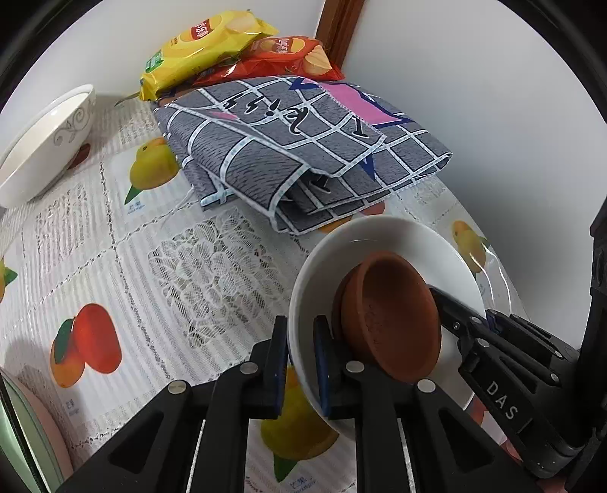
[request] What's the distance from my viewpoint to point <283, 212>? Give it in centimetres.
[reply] 15.4 centimetres
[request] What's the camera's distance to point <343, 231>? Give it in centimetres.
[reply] 11.2 centimetres
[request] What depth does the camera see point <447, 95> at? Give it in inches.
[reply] 10.1 inches
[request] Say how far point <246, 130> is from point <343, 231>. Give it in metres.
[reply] 0.102 metres
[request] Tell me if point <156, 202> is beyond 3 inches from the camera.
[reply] yes
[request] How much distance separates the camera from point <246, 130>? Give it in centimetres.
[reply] 14.2 centimetres
